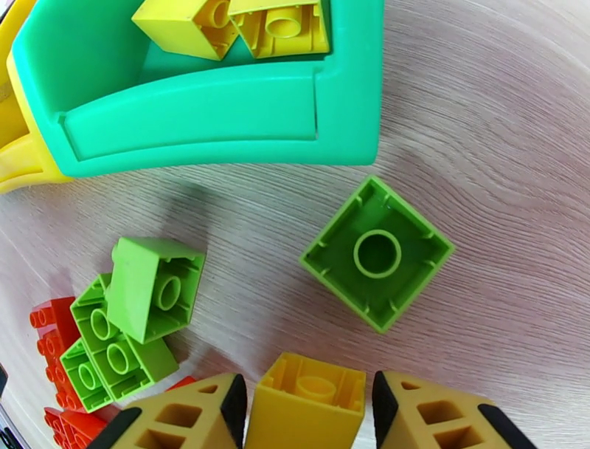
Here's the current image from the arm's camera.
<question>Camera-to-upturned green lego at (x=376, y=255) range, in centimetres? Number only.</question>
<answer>8.9</answer>
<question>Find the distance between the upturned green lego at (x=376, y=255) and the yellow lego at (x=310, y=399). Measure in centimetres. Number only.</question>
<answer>4.6</answer>
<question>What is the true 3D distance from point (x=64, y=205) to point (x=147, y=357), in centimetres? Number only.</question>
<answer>10.9</answer>
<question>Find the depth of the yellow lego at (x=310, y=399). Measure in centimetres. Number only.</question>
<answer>7.8</answer>
